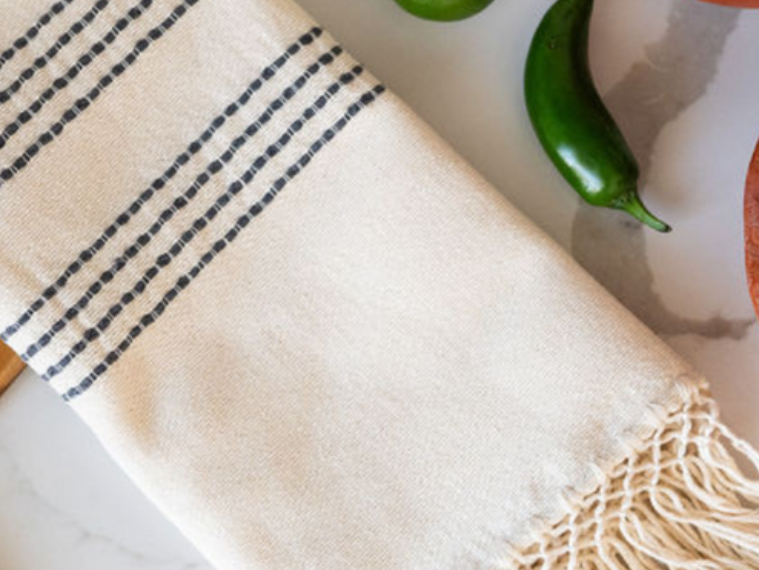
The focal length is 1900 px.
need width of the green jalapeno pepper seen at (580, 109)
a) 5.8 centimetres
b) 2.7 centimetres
b) 2.7 centimetres
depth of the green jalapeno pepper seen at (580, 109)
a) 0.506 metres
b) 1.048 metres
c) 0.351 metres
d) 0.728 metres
d) 0.728 metres
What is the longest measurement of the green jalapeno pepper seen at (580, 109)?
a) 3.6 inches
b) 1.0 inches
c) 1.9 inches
a) 3.6 inches
